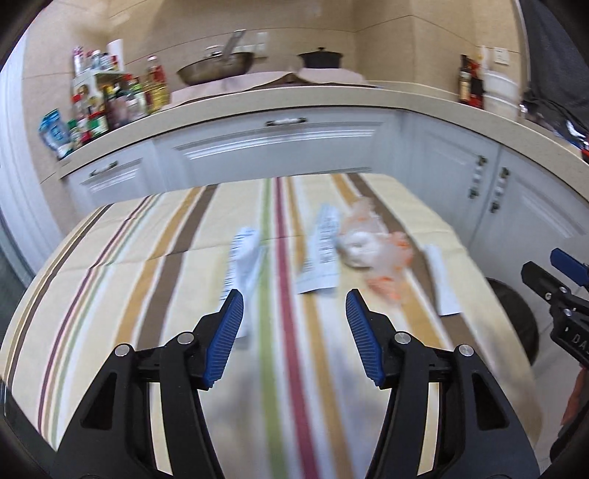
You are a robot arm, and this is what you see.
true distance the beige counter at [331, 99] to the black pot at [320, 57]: 13 in
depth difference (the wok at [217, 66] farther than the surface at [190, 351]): 20 in
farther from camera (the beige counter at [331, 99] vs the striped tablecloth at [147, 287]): The beige counter
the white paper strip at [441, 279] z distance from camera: 8 in
